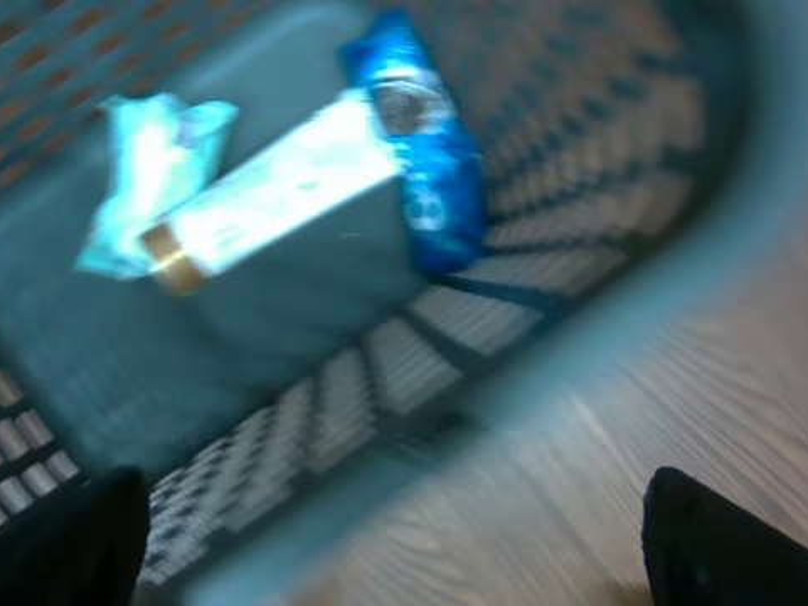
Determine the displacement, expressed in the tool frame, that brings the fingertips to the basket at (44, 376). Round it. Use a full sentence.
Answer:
Move the gripper 25 centimeters left, 15 centimeters down and 26 centimeters forward.
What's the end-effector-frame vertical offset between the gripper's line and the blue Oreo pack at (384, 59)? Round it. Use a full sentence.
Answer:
In the wrist view, the vertical jog that puts the tool tip in line with the blue Oreo pack at (384, 59) is 6 centimeters up.
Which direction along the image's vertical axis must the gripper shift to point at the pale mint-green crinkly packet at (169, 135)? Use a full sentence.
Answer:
Aiming the end effector at the pale mint-green crinkly packet at (169, 135) requires, in the camera image, a move up.
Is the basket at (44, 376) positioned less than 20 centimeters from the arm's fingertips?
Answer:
no
